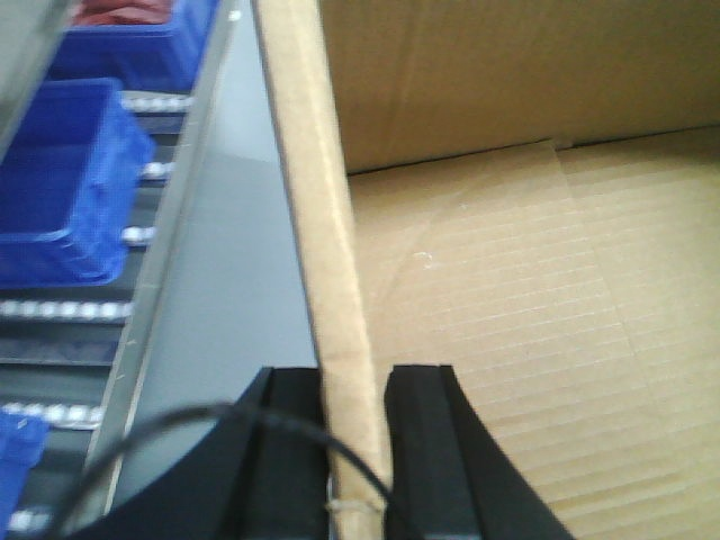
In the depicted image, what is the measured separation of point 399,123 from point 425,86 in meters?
0.03

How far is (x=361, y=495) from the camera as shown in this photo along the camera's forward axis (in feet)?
0.27

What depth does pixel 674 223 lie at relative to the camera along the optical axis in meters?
0.32

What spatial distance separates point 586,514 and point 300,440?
0.24 m

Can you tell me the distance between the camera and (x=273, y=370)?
10.0 centimetres

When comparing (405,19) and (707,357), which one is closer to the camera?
(405,19)

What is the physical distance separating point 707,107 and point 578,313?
0.15 m

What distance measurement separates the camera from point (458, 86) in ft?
0.90

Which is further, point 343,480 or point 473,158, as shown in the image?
point 473,158

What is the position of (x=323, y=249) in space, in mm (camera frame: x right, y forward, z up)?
(-4, 97, -1)

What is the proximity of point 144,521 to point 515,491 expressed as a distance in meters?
0.05

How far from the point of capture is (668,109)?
32.5 centimetres

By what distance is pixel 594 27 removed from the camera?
9.74 inches

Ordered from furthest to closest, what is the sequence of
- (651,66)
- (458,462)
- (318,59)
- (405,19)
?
1. (651,66)
2. (405,19)
3. (318,59)
4. (458,462)

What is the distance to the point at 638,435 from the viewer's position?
27.3 cm

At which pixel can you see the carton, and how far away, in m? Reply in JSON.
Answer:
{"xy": [484, 281], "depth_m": 0.295}

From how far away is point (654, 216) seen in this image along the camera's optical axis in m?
0.31

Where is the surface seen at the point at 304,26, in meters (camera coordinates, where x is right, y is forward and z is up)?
(-0.008, 0.107, 0.042)
